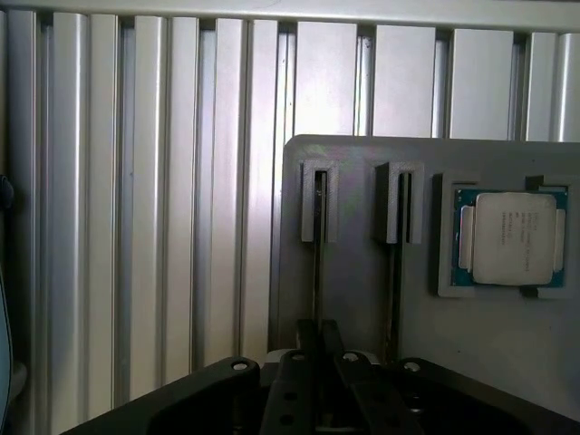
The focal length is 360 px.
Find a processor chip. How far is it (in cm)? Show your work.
Pixel: (510, 231)
Edge pixels: (456, 237), (562, 240)
Size in pixels = sqrt((562 - 456)^2 + (240 - 237)^2) = 106 px
True size: about 5.0 cm
Distance from the camera = focal length * true size / size in pixels = 360 * 5.0 / 106 = 17.0 cm
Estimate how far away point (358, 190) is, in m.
0.173
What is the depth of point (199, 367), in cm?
18.5
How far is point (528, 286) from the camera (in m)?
0.168
